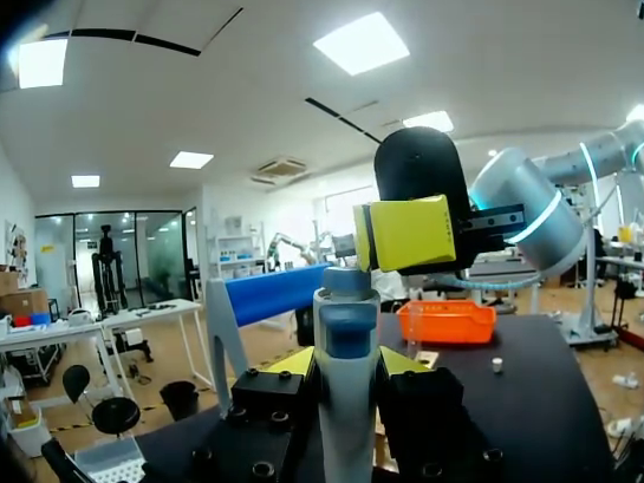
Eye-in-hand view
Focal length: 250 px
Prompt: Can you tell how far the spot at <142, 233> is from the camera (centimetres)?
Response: Somewhere near 464.0 centimetres.

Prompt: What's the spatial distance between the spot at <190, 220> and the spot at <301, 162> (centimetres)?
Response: They're about 320.6 centimetres apart.

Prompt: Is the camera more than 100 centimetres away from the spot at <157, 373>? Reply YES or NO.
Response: YES

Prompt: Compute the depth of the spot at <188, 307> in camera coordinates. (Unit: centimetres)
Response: 158.6 centimetres from the camera.

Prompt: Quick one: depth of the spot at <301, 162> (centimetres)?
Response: Depth: 435.0 centimetres.

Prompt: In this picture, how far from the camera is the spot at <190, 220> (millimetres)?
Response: Maybe 5545 millimetres.

